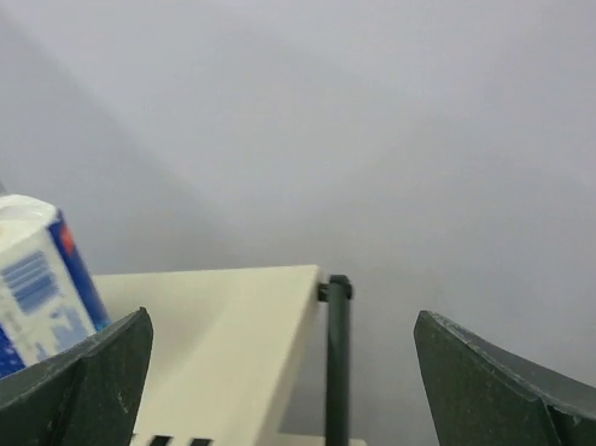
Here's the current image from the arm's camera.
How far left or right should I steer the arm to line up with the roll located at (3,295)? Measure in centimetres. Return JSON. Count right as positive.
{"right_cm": -14.2}

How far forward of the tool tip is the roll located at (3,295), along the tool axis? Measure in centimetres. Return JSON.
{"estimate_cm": 5.9}

